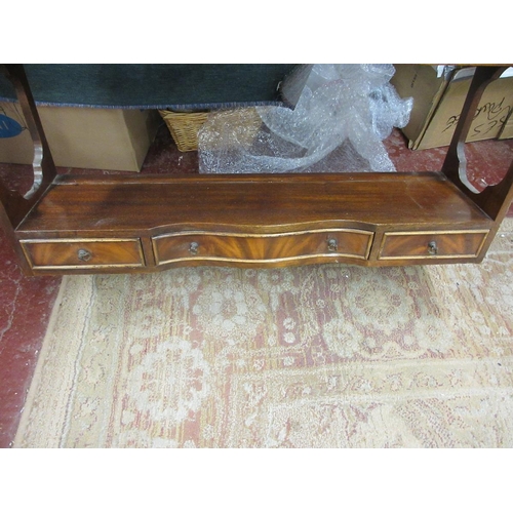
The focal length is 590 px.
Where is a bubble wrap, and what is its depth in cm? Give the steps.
Pixel: (311, 126)
Edge pixels: (200, 155), (411, 102)
Apparent size = sqrt((411 - 200)^2 + (155 - 102)^2) = 218 px
Real size: about 56.8 cm
Depth = focal length * real size / apparent size = 590 * 56.8 / 218 = 153.7 cm
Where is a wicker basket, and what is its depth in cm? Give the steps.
Pixel: (220, 123)
Edge pixels: (168, 127), (261, 123)
Apparent size = sqrt((261 - 168)^2 + (127 - 123)^2) = 93 px
Real size: about 24.2 cm
Depth = focal length * real size / apparent size = 590 * 24.2 / 93 = 153.5 cm
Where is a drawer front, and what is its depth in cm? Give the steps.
Pixel: (262, 245)
Edge pixels: (155, 249), (370, 243)
Apparent size = sqrt((370 - 155)^2 + (249 - 243)^2) = 215 px
Real size: about 41.9 cm
Depth = focal length * real size / apparent size = 590 * 41.9 / 215 = 115.0 cm
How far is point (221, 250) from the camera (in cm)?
115.0
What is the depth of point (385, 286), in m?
1.305
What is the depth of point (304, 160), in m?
1.515
